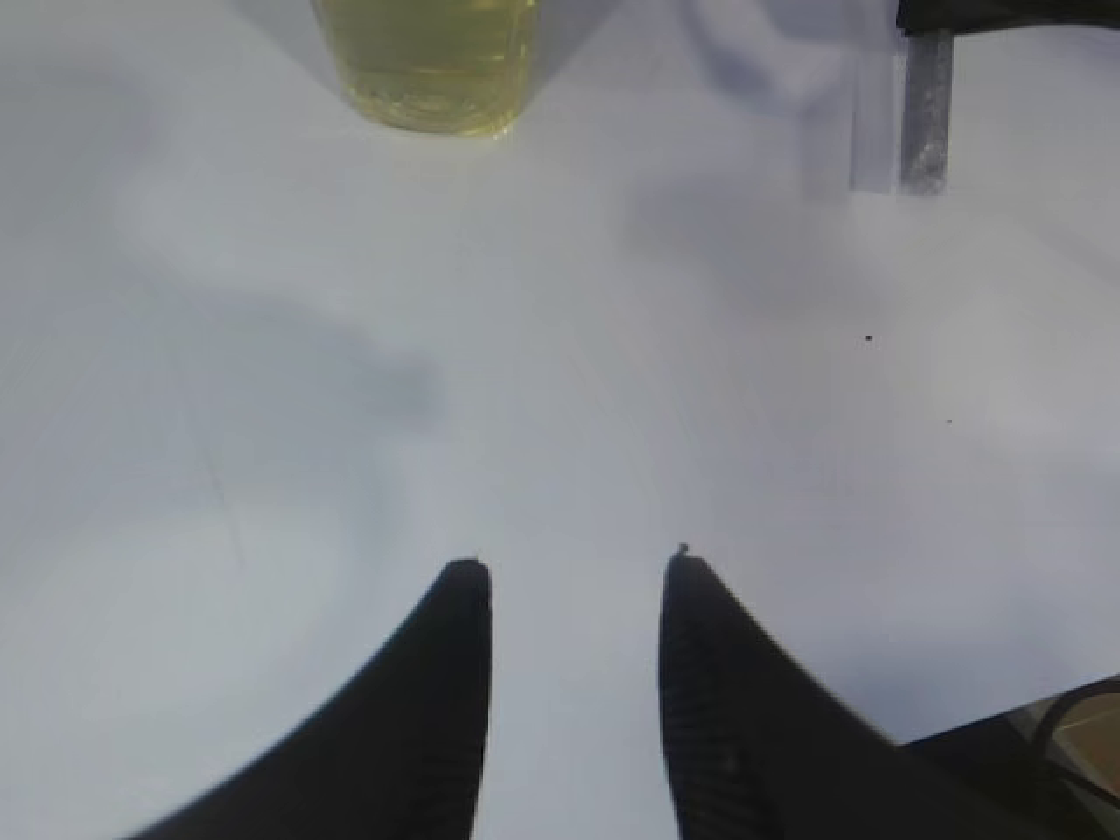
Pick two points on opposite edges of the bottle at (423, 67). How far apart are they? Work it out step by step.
True size ≈ 5.7 cm
Edges: (338, 67), (529, 67)
Apparent size = 529 − 338 = 191 px
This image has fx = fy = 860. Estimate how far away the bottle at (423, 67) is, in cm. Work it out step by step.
Depth = focal length × true size / apparent size = 860 × 5.7 / 191 = 25.7 cm
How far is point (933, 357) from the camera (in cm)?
30.6
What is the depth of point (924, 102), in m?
0.308
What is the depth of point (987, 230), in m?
0.309
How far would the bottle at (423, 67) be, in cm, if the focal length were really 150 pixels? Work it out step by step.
Depth = focal length × true size / apparent size = 150 × 5.7 / 191 = 4.5 cm
